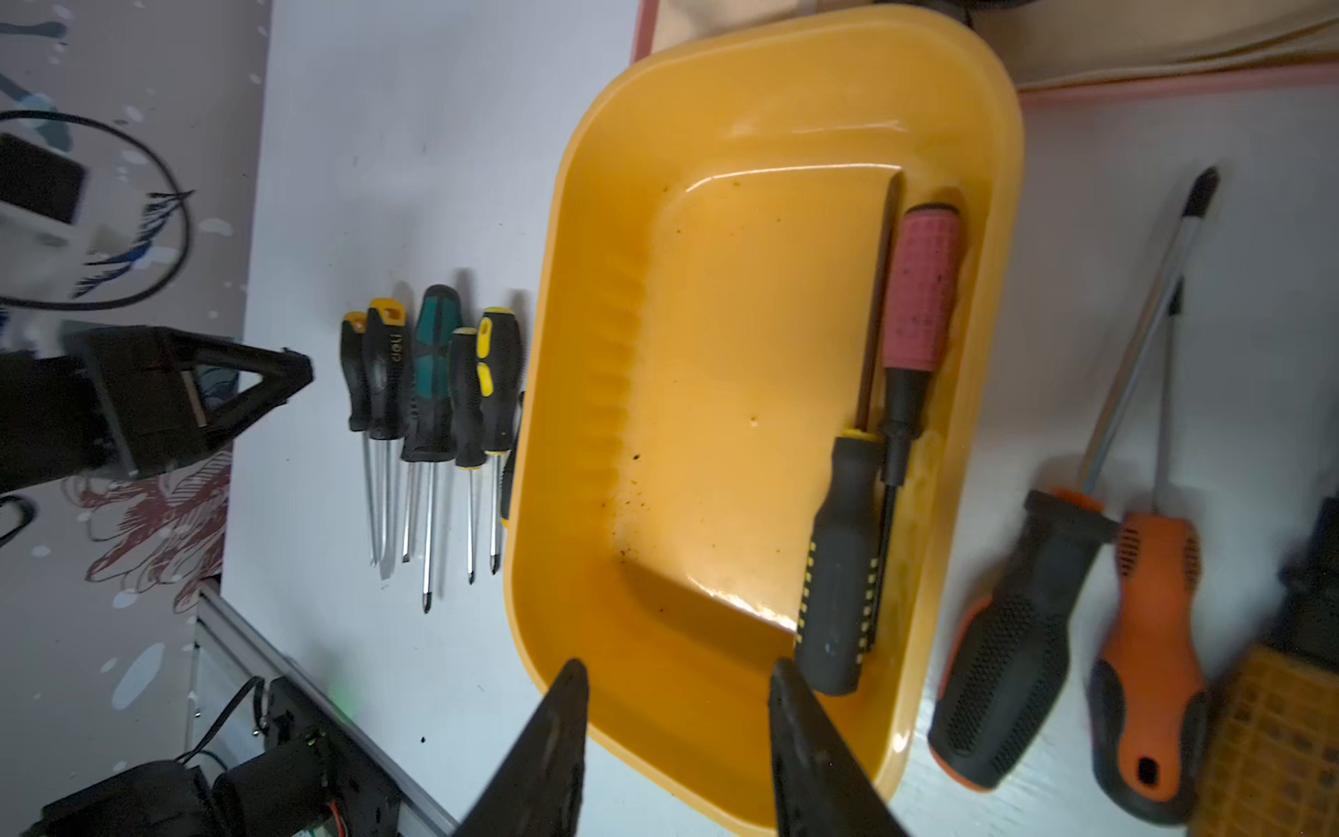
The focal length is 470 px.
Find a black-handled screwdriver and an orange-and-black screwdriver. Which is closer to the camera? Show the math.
Black-handled screwdriver: pixel (499, 350), depth ≈ 27.1 cm
Orange-and-black screwdriver: pixel (1146, 684), depth ≈ 13.8 cm
Comparison: 13.8 < 27.1
Closer to the camera: orange-and-black screwdriver
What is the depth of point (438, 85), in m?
0.339
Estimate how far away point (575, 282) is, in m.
0.201
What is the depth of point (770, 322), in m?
0.212
